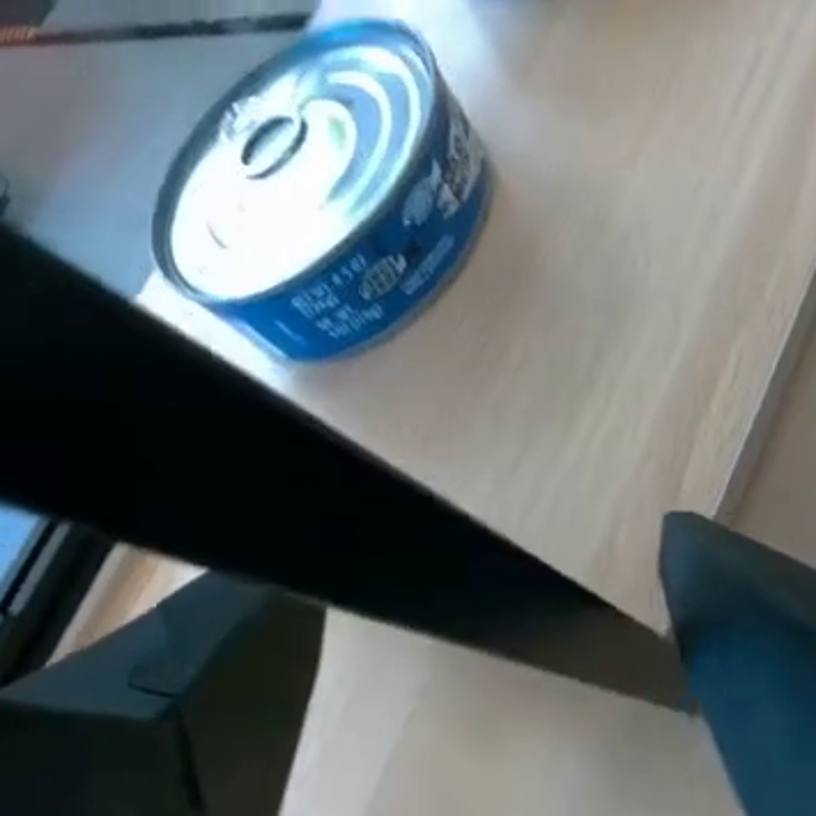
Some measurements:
The blue-labelled tuna tin measures 7.9 cm across.
Along the camera's viewing axis, the blue-labelled tuna tin is 17.9 cm out.
